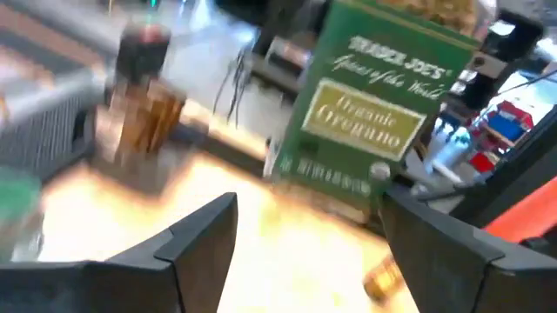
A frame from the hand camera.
Prompt: In this image, how far are the gripper's fingertips from the green-lidded jar at (20, 183)? I need it in millimetres. Answer in JSON.
Response: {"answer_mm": 285}

